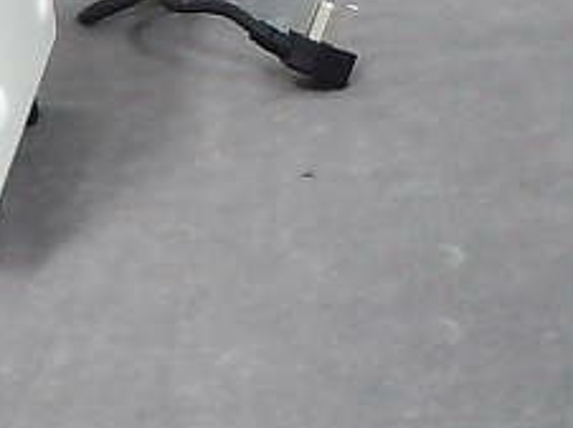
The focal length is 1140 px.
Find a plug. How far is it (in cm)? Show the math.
Position in the image: (310, 54)
Edge pixels: (305, 30), (352, 77)
Span in pixels = √((352 - 305)² + (77 - 30)²) = 66 px
True span ≈ 3.3 cm
Depth = focal length × true span / span in pixels = 1140 × 3.3 / 66 = 57.0 cm
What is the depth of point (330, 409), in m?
0.352
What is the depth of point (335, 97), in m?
0.564
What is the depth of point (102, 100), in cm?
57.9
